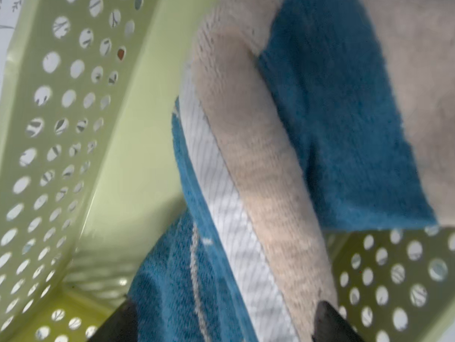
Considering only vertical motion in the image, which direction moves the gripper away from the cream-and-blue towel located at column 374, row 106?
down
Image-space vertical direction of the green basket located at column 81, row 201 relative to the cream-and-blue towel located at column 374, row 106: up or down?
down
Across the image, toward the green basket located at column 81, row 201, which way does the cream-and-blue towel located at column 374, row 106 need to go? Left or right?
left
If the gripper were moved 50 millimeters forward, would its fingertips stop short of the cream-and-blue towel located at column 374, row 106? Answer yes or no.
no
